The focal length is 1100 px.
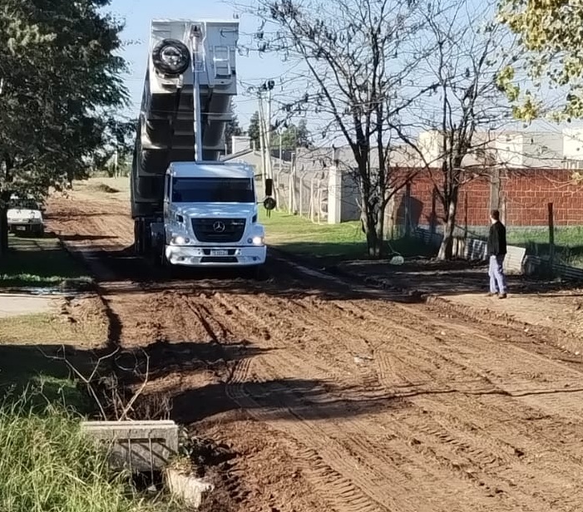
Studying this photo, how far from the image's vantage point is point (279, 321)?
18.8 metres

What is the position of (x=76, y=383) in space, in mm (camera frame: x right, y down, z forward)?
(-2405, 1425, 12276)

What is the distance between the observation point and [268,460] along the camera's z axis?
9652mm

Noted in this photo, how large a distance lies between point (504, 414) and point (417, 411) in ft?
2.95

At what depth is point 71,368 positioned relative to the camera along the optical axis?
1254cm

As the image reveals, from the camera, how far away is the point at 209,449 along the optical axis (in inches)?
393

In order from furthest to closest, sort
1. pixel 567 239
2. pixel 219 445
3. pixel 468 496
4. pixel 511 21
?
pixel 567 239, pixel 511 21, pixel 219 445, pixel 468 496

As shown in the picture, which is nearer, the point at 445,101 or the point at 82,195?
the point at 445,101

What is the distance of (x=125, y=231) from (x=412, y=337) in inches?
1394

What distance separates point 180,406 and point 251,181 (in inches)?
582

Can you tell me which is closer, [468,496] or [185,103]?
[468,496]

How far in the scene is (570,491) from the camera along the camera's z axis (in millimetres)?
8600

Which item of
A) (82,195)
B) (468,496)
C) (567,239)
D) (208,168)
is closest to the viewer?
(468,496)

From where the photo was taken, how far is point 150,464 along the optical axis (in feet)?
30.6

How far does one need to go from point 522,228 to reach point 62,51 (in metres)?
18.9

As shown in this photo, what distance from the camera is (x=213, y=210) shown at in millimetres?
25646

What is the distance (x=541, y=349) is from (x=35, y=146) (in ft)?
40.8

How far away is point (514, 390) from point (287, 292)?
11.2 m

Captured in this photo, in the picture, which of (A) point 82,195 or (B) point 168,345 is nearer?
(B) point 168,345

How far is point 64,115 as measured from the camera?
27.3 m

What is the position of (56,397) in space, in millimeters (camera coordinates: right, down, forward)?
(-2398, 1444, 11206)

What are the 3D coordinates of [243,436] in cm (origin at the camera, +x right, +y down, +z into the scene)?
(-46, 172, 1047)

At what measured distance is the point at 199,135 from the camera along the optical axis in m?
26.0
